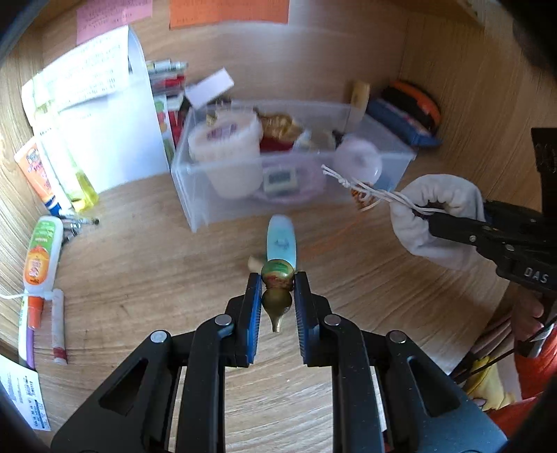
Operator: What distance is there between the spot at <253, 140> and the spot at <113, 144> in centimeters?
Robot: 20.7 cm
Operator: If you stretched a string from the spot at <377, 84> straight to the spot at <130, 219>, how long would it be in centimeters?
Robot: 58.2 cm
Operator: How much distance lies between the spot at <353, 103> and the spot at <140, 336>, point to point in centimeters?
Robot: 53.6 cm
Operator: What is the depth value of the spot at <130, 219> in centimeters?
Robot: 21.3 cm
Operator: From the camera's point of view, is the spot at <140, 336> or the spot at <377, 84> farther away?
Robot: the spot at <377, 84>
Operator: Going by depth from the camera, is the spot at <353, 103> the nearer one relative to the spot at <253, 140>? (Y/N)
Robot: N
